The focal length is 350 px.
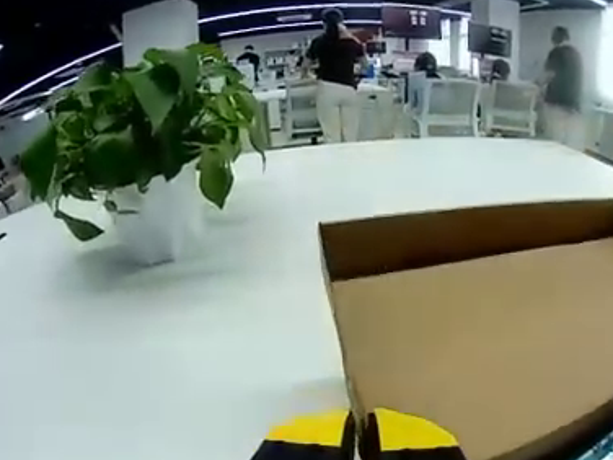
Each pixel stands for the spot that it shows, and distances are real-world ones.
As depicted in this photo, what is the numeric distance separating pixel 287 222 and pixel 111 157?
29.0 cm

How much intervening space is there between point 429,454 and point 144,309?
387 mm

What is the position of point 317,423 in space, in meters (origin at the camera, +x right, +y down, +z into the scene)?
(0.001, 0.057, 0.091)

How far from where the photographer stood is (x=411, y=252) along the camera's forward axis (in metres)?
0.233

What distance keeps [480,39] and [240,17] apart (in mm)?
4436

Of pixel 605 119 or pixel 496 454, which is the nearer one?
pixel 496 454

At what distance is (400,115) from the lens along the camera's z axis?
2.826 metres

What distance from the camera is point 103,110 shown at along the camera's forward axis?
0.337m

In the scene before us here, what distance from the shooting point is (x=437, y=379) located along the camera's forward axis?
0.154m

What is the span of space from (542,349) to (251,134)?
45.2 cm

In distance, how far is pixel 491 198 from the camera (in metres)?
0.552

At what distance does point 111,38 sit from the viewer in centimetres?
446.0

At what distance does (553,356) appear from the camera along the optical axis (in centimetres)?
14.7

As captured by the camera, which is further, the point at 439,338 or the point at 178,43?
the point at 178,43

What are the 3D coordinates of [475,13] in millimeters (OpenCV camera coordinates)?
(2715, -3848, 4565)

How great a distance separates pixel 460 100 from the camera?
230.7cm

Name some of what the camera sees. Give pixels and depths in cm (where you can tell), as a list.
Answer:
- leafy potted plant [144, 142]: 34.5 cm
- white tabletop [70, 364]

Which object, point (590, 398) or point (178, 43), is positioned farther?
point (178, 43)
